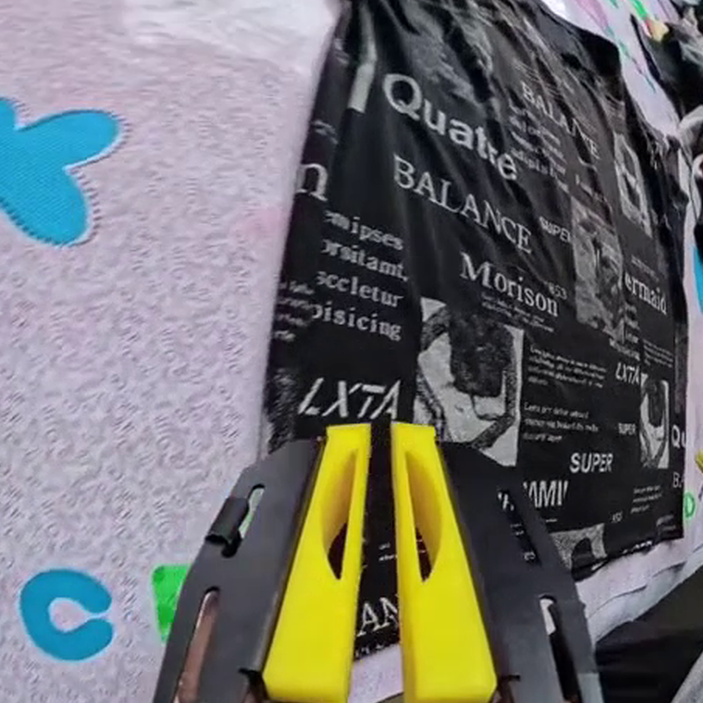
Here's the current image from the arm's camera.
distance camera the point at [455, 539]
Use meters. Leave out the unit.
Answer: 0.081
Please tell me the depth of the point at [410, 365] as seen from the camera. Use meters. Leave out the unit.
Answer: 0.220
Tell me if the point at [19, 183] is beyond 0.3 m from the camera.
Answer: nope
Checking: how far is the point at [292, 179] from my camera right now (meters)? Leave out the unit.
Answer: 0.203
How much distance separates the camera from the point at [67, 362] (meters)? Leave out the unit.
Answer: 0.143
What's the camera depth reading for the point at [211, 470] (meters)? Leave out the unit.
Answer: 0.166
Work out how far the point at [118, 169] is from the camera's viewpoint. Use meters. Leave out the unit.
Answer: 0.161
